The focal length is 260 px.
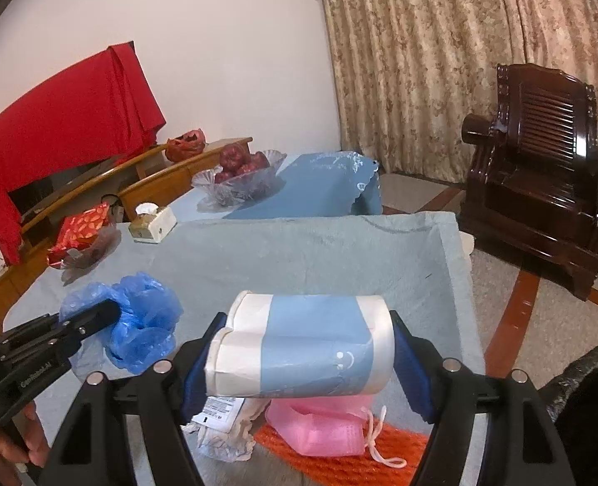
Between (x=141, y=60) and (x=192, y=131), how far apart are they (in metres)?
0.659

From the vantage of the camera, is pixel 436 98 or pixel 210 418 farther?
pixel 436 98

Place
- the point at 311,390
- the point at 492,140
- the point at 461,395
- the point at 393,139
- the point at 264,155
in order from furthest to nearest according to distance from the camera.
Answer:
the point at 393,139 → the point at 492,140 → the point at 264,155 → the point at 311,390 → the point at 461,395

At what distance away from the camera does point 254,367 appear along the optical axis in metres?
0.080

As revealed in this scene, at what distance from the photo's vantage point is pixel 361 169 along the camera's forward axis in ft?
2.886

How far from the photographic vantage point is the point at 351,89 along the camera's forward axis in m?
2.047

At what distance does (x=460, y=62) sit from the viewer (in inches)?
47.12

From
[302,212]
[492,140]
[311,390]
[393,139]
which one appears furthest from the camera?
[393,139]

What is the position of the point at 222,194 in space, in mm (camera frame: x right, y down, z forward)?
(-186, -118, 598)

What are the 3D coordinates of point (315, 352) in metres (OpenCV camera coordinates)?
(0.006, 0.040, 0.087)

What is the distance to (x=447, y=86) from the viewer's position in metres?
1.390

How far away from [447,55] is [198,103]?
181.6 centimetres

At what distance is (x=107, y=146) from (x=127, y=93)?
0.287m

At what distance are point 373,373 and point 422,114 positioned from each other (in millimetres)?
2141

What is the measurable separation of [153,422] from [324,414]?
0.414ft

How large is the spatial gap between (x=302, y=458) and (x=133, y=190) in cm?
132.0

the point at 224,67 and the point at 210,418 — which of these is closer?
the point at 210,418

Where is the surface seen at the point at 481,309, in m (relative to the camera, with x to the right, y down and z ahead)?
(0.678, 0.247, 0.753)

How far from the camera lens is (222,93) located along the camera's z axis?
1536 millimetres

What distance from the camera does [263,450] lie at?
6.08 inches

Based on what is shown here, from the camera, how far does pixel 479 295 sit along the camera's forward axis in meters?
0.805

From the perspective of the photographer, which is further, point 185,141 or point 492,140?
point 185,141

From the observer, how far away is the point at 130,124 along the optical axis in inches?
37.77
